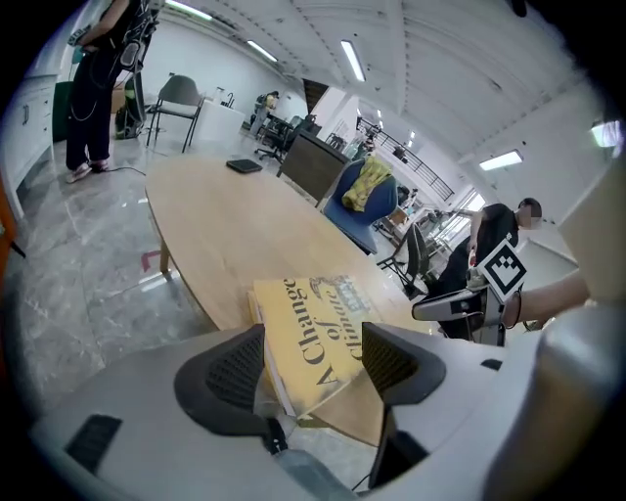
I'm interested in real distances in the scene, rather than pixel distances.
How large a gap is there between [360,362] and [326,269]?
0.201 metres

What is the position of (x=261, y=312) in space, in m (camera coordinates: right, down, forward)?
(-0.057, 0.068, 0.157)

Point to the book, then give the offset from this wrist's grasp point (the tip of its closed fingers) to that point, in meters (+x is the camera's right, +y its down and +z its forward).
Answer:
[319,332], offset (0.002, 0.050, 0.069)

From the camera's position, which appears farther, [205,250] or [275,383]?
[205,250]

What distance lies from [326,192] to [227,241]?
164.6 centimetres

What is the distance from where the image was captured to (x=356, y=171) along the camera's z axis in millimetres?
867

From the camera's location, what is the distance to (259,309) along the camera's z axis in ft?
0.520

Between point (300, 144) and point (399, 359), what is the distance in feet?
6.834

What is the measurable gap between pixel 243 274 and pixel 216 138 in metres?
2.798

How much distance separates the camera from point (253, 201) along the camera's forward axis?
36.1 centimetres

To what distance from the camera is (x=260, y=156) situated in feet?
7.680

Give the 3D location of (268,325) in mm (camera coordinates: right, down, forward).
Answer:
(-48, 81, 151)

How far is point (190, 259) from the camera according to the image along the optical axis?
0.173m

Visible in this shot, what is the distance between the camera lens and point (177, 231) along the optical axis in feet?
0.603

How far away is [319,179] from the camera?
165.9 cm

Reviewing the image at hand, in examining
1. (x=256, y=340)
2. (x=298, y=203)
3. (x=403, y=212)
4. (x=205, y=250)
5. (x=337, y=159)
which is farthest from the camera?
(x=403, y=212)

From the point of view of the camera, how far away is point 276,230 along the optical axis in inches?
12.97

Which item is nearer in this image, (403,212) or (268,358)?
(268,358)
